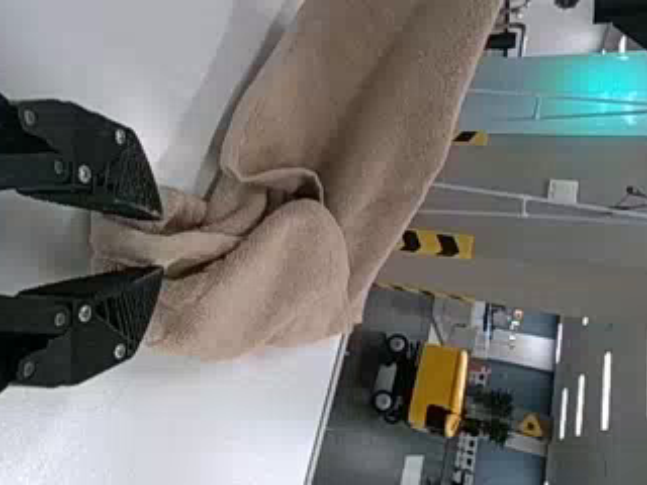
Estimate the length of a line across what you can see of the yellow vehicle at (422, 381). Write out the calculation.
Real size ≈ 71.7 cm
Edge pixels: (412, 424), (432, 344)
Size in pixels = √((432 − 412)² + (424 − 344)²) = 82 px
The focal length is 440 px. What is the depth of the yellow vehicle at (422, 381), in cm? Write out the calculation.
Depth = focal length × real size ÷ size in pixels = 440 × 71.7 ÷ 82 = 384.7 cm
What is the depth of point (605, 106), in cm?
217.1
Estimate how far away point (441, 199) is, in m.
2.227
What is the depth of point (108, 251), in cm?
23.3
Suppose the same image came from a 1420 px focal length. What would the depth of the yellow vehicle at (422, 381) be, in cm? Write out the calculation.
Depth = focal length × real size ÷ size in pixels = 1420 × 71.7 ÷ 82 = 1241.6 cm
